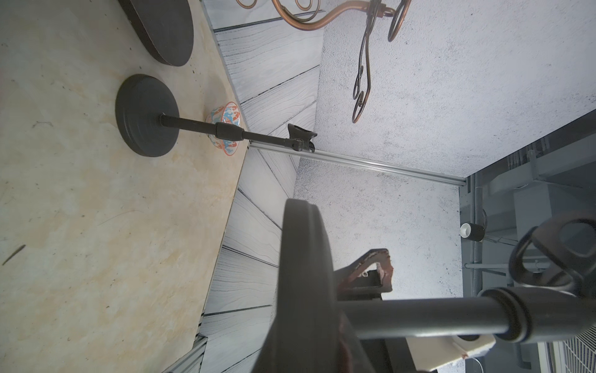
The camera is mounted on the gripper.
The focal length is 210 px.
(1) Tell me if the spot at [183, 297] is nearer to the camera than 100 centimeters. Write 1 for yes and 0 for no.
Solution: 1
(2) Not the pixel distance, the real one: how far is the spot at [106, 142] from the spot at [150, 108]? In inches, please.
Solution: I'd say 3.0 inches.
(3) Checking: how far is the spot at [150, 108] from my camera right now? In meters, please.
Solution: It's about 0.316 meters away.
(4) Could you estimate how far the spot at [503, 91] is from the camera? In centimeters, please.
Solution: About 52.9 centimeters.
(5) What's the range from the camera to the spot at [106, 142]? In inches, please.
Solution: Close to 10.9 inches.
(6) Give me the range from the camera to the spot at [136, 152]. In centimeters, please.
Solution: Maybe 32.0 centimeters.
